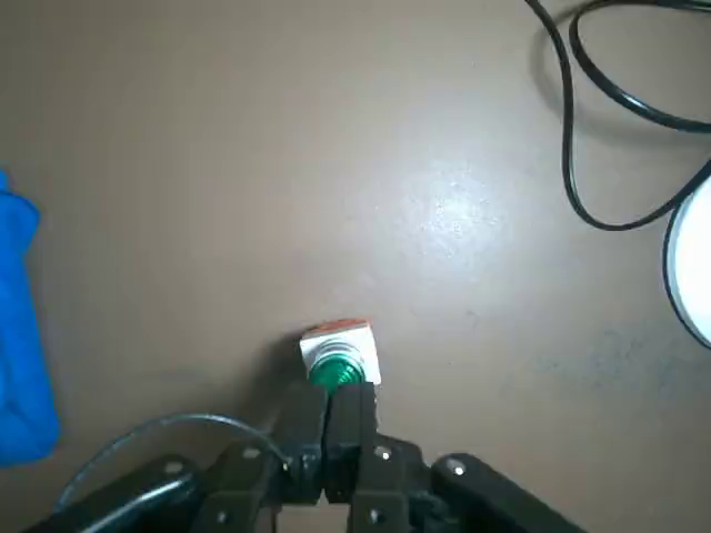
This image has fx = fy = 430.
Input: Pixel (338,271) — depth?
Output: Somewhere near 260 millimetres.
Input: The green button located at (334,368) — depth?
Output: Somewhere near 190 millimetres.
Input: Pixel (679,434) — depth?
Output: Somewhere near 272 millimetres.
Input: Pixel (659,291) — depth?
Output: Somewhere near 263 millimetres.
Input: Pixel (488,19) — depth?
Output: Somewhere near 248 millimetres.
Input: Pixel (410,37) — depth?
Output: Somewhere near 248 millimetres.
